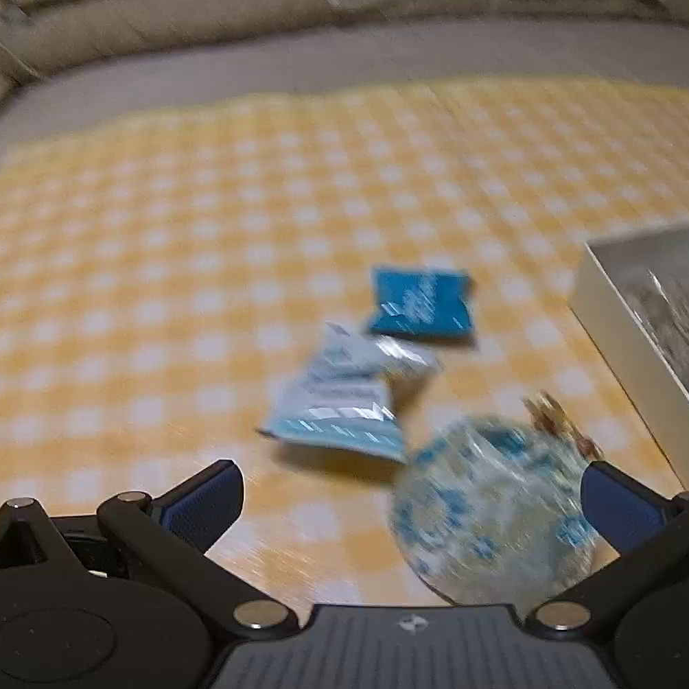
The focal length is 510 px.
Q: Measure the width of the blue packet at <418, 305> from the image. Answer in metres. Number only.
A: 0.053
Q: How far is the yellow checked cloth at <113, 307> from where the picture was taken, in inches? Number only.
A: 11.6
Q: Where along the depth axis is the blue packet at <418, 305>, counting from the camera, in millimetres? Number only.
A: 300
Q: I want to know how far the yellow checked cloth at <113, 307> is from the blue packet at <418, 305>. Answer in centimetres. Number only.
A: 20.0
